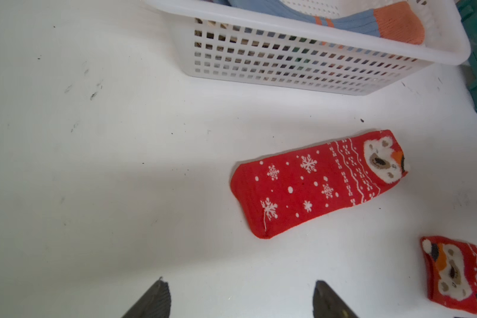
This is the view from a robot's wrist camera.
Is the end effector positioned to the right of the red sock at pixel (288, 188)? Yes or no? no
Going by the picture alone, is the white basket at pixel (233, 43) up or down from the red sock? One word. up
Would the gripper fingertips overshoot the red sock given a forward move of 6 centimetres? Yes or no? no
